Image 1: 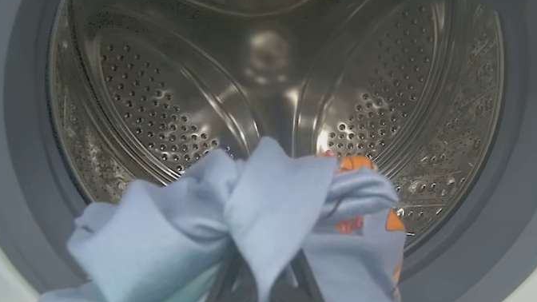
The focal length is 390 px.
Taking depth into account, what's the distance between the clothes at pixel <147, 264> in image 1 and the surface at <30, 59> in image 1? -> ~6.0 inches
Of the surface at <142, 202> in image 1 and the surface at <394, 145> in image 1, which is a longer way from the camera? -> the surface at <394, 145> in image 1
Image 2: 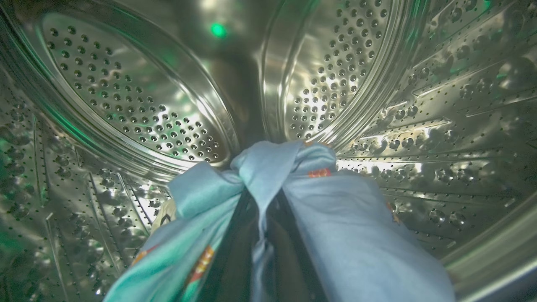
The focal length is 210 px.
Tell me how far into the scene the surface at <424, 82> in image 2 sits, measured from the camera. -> ~9.5 inches
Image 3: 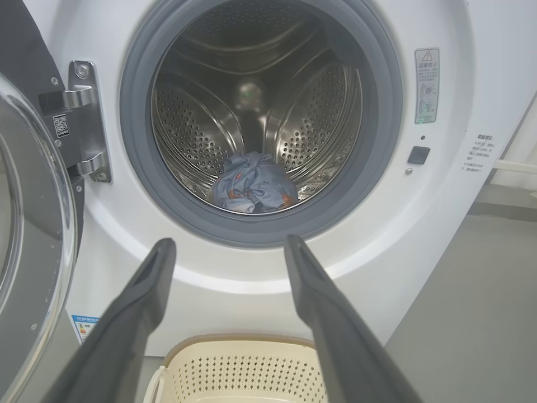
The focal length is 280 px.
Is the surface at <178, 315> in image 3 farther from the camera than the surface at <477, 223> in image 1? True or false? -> true
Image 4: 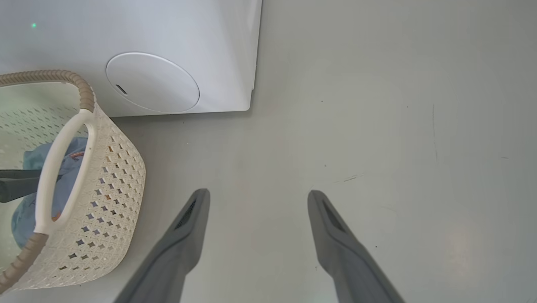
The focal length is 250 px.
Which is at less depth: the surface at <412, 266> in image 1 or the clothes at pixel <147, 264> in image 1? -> the clothes at pixel <147, 264> in image 1
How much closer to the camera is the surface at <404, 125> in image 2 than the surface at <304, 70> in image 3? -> 13.0 inches
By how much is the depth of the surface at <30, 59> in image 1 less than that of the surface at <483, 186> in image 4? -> 3.1 inches
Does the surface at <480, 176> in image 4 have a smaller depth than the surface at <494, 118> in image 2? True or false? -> false
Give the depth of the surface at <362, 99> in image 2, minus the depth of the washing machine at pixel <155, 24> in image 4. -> 3.6 inches
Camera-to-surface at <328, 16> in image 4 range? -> ~16.2 inches
